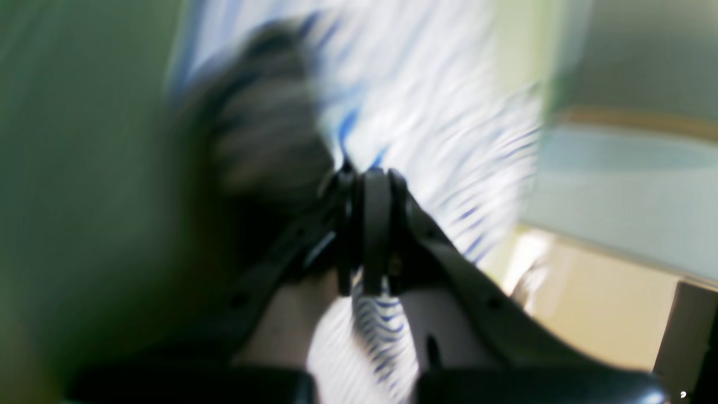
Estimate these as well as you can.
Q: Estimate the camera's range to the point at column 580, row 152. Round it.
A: The range from the camera to the point at column 580, row 152 is 63cm.
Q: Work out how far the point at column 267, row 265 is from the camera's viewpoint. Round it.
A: From where the picture was taken, the point at column 267, row 265 is about 7cm away.
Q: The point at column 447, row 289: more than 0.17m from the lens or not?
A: Nope.
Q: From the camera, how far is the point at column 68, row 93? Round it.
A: Relative to the camera, the point at column 68, row 93 sits at a depth of 10cm.
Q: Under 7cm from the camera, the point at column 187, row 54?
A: Nope.
